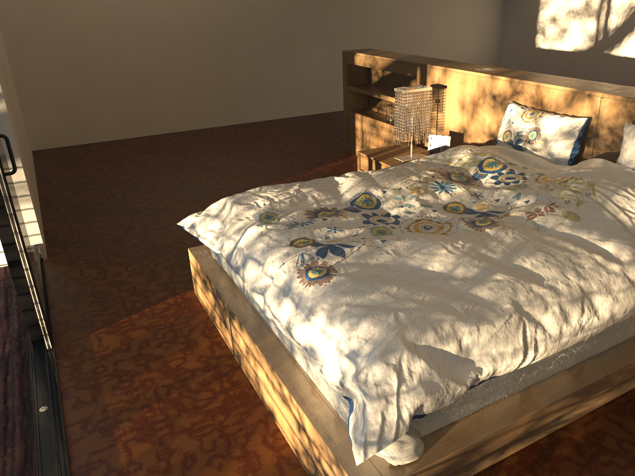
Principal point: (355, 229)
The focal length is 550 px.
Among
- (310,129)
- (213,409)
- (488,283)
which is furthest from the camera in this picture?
(310,129)

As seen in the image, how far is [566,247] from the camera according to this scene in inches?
80.6

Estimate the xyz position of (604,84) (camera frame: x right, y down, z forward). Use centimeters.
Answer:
(145, -84, 319)

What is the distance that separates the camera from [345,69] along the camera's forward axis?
207 inches

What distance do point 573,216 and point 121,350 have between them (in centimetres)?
207

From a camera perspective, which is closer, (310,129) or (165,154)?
(165,154)

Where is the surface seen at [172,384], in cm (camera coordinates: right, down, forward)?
(-77, 65, 229)

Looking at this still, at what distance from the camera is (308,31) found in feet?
22.4

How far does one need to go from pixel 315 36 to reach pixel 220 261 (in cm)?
498

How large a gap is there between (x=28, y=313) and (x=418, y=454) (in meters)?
1.95

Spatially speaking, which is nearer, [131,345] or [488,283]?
[488,283]

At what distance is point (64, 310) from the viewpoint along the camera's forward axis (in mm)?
2839

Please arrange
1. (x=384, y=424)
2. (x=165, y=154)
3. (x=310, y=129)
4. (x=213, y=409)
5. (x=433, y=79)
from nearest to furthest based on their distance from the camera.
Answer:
(x=384, y=424) → (x=213, y=409) → (x=433, y=79) → (x=165, y=154) → (x=310, y=129)

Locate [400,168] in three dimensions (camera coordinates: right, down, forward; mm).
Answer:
(244, -333, 2965)

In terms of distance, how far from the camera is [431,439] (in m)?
1.63

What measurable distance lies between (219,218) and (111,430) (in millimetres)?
993

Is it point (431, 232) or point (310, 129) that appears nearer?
point (431, 232)

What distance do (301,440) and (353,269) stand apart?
601 millimetres

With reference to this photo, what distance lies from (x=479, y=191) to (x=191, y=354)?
5.06ft

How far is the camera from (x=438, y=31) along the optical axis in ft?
25.6

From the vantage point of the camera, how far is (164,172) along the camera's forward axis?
500 cm

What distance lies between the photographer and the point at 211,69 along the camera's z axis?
6406 millimetres

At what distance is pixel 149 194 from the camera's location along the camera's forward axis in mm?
4448
